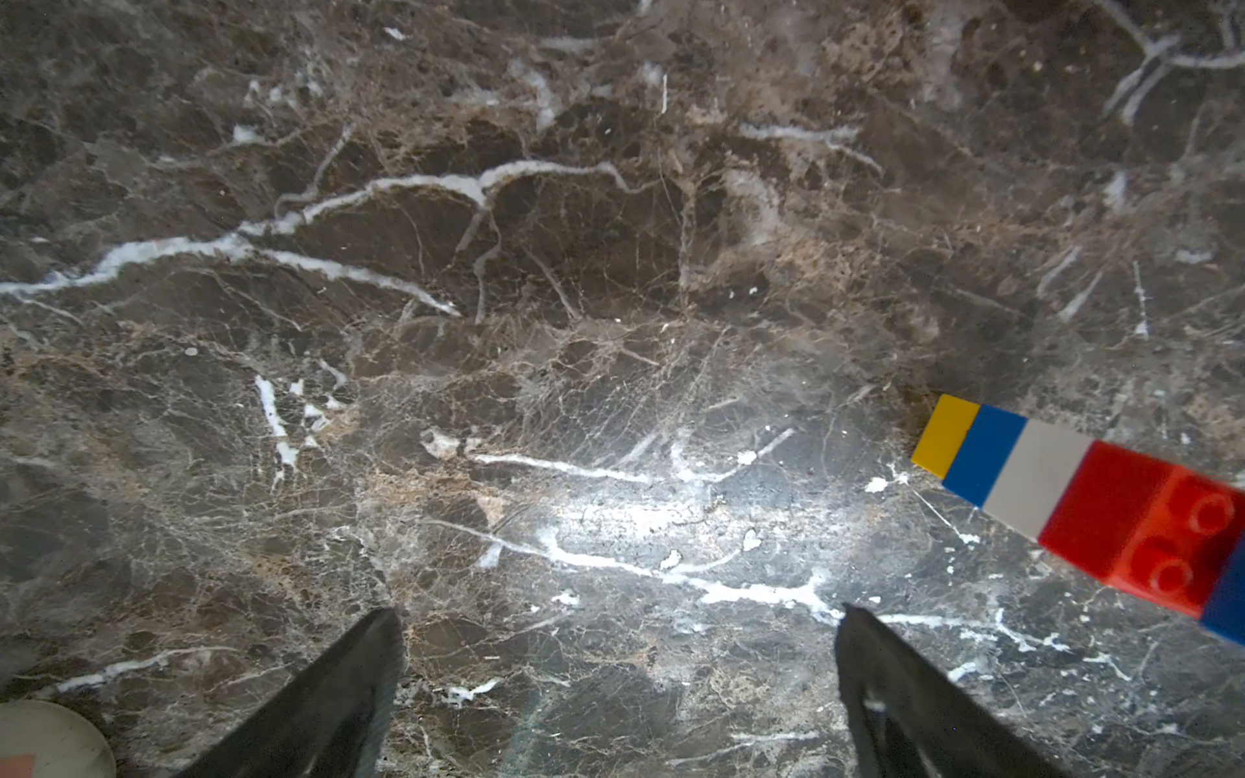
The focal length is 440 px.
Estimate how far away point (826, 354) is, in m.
0.19
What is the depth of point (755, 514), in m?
0.21
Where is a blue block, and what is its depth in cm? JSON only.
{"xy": [996, 428], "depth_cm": 15.2}
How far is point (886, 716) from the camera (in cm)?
8.0
